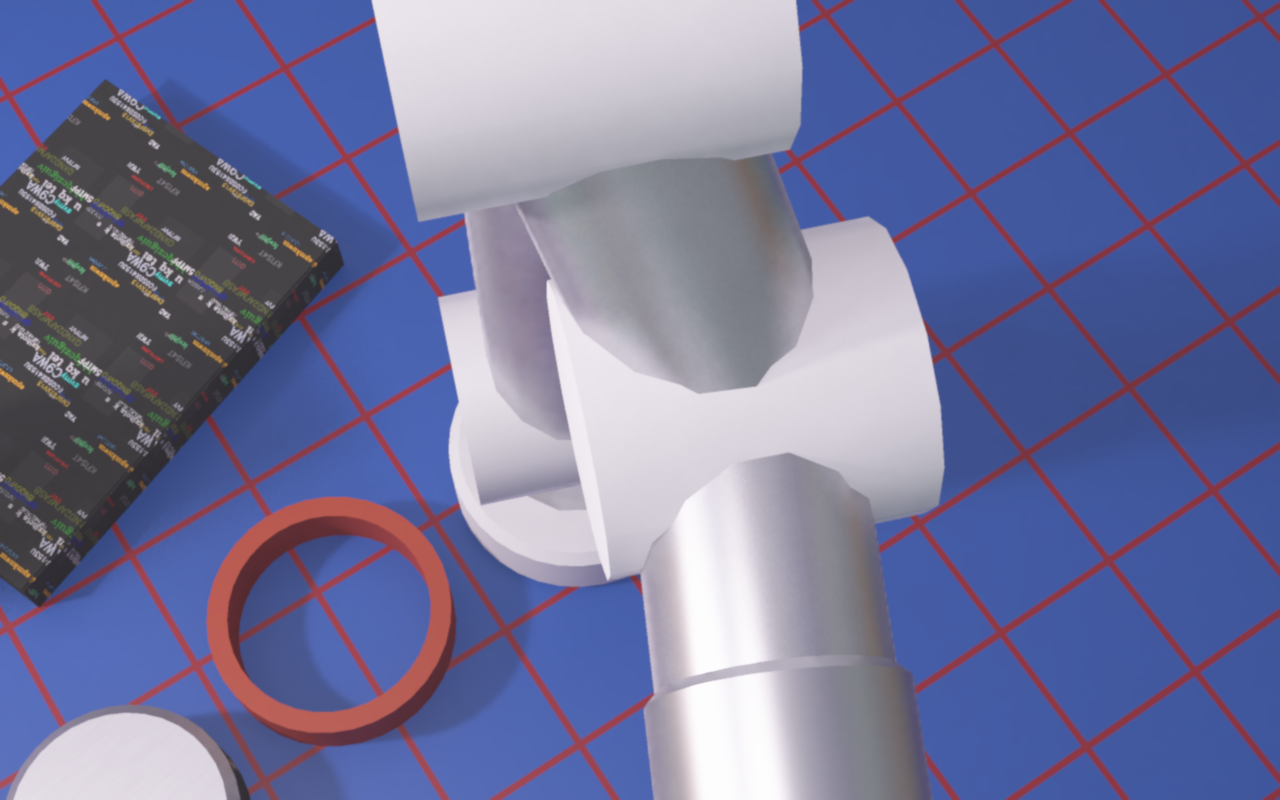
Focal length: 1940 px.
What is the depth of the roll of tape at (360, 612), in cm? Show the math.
Real size: about 9.1 cm
Opposite edges: (214, 661), (448, 583)
Size in pixels = sqrt((448 - 214)^2 + (661 - 583)^2) = 247 px
Distance = focal length * real size / size in pixels = 1940 * 9.1 / 247 = 71.5 cm
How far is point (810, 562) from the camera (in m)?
0.433
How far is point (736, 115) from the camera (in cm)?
39.0
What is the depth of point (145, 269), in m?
0.780
